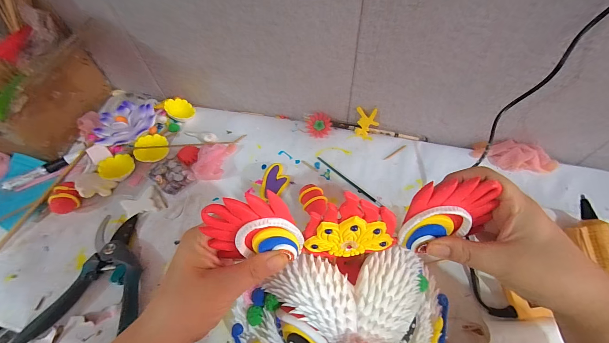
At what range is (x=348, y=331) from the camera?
21.8 cm

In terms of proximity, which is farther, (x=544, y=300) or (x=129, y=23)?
(x=129, y=23)

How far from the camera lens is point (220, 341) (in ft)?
1.060

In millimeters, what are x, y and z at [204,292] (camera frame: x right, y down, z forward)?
(-73, 89, 194)

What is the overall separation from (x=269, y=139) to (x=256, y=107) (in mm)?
79

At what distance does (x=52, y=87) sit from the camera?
0.463 metres

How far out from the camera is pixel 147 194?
45.1 centimetres

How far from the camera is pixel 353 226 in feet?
0.698

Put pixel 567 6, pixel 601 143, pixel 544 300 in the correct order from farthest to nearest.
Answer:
1. pixel 601 143
2. pixel 567 6
3. pixel 544 300

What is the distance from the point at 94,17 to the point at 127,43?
0.055 meters

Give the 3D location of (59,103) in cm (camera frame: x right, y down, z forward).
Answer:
(-44.4, -12.3, 48.0)

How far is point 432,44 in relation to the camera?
1.156ft

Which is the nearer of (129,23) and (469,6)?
(469,6)

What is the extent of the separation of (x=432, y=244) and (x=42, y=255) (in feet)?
1.732

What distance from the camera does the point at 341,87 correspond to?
0.450 metres

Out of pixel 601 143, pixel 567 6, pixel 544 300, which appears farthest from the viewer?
pixel 601 143

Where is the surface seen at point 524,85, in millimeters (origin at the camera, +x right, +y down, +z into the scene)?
(302, -119, 365)

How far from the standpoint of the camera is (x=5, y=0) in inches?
15.98

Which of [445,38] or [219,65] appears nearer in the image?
[445,38]

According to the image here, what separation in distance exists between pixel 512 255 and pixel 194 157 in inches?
18.49

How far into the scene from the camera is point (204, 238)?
0.208 meters

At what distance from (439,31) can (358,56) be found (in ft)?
0.350

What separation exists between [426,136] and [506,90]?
13.3 cm
